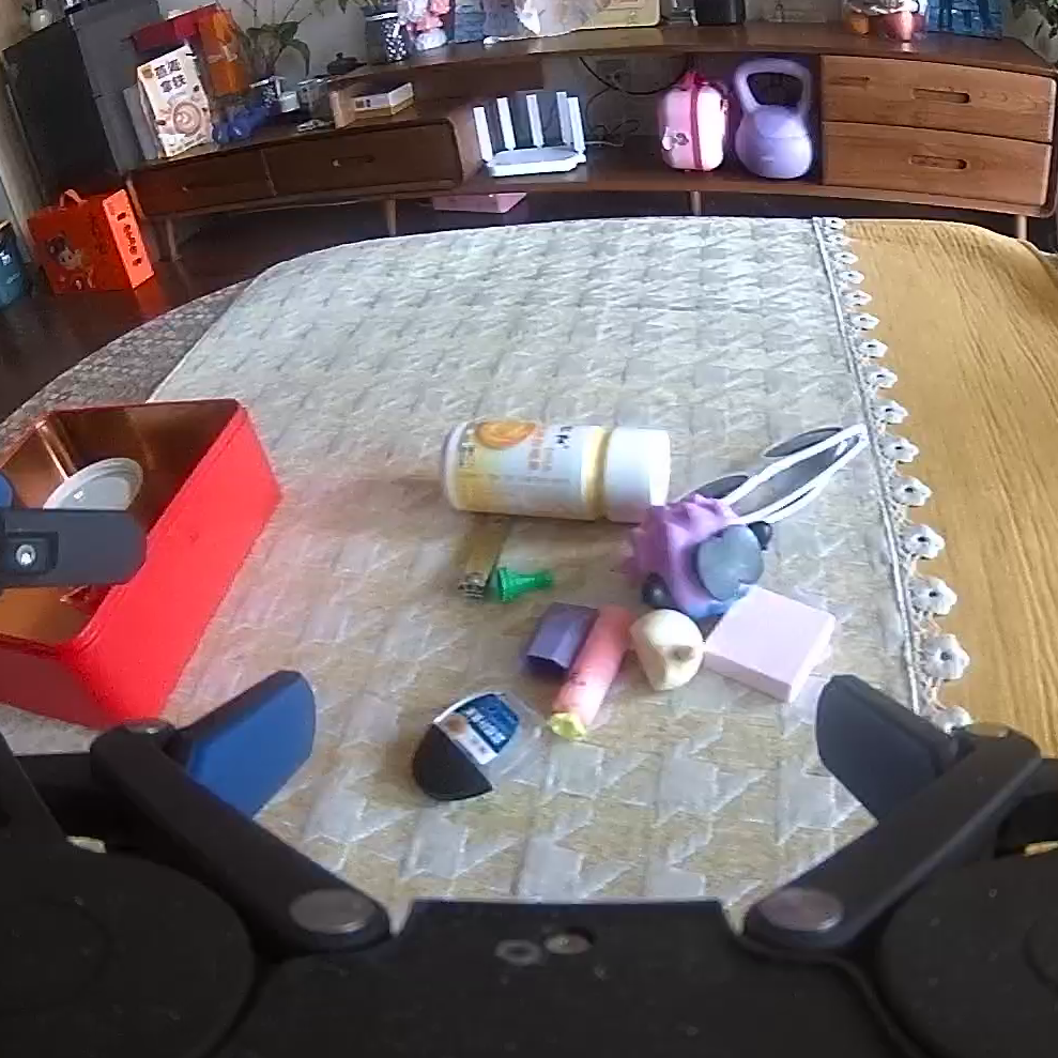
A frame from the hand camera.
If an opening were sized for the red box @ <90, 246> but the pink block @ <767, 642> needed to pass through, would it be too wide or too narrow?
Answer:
too wide
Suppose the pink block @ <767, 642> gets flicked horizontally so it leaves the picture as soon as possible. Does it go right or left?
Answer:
right
